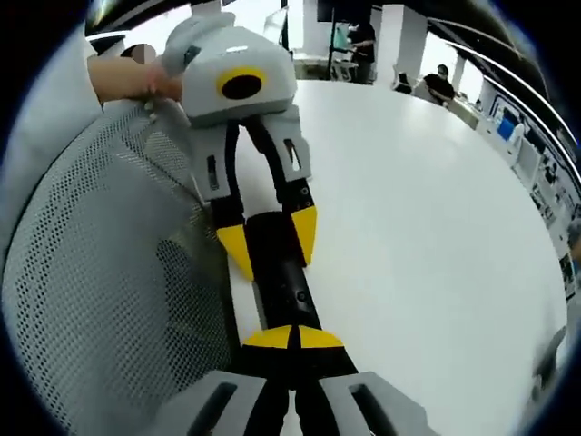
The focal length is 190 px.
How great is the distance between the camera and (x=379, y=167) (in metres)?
0.25

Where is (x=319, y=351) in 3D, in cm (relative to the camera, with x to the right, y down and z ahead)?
(1.2, 5.4, 7.5)

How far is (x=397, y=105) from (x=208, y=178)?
2.138 ft

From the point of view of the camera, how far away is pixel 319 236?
0.18 m

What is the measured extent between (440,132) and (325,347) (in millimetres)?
634

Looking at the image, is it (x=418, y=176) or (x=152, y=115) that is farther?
(x=418, y=176)

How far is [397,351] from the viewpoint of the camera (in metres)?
0.12

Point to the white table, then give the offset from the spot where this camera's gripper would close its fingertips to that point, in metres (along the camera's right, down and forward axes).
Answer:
(436,227), offset (0.168, -0.062, 0.062)

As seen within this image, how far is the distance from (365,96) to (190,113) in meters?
0.61

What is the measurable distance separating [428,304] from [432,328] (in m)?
0.02

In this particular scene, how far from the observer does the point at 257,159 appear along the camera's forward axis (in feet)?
0.82

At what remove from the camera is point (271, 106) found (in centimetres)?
11.1

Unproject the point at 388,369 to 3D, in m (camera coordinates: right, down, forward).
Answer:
(0.078, 0.111, 0.112)

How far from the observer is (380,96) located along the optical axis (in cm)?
50.7

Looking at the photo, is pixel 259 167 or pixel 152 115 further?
pixel 259 167

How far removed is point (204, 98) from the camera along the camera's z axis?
86 mm

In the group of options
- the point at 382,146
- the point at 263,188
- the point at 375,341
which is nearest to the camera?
the point at 375,341

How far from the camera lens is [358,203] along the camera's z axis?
0.677 feet

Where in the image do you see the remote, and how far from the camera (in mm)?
[283, 281], 150 mm
